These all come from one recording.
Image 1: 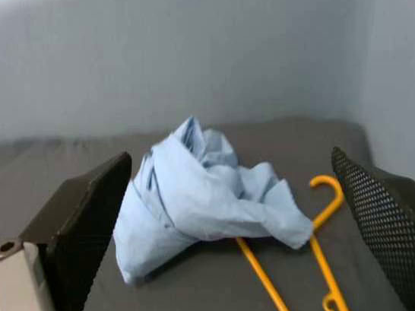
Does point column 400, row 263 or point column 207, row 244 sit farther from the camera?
point column 207, row 244

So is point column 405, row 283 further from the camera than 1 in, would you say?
yes

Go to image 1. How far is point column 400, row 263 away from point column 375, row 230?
0.5 in

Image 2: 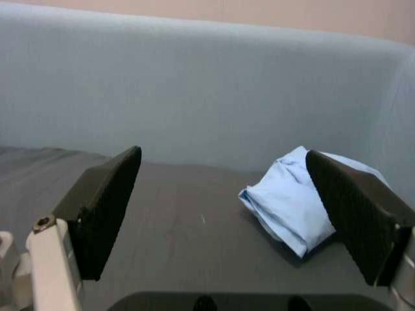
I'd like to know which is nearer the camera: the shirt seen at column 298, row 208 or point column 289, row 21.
the shirt seen at column 298, row 208

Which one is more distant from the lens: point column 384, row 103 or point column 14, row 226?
point column 384, row 103

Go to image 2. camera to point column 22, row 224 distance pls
17.1 in

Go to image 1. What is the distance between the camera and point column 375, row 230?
3.5 in

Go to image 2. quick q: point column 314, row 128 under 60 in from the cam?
yes

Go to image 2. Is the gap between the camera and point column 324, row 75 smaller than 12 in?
no

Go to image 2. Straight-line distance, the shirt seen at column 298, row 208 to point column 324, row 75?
17.4 in

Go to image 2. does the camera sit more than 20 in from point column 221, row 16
yes

